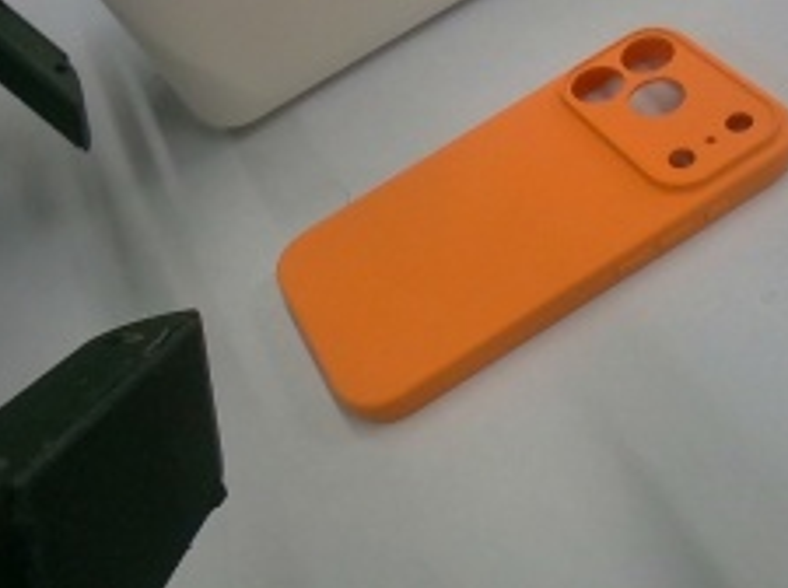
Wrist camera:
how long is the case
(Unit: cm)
Around 14.9 cm long.
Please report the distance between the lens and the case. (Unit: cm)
It's about 22.1 cm away.
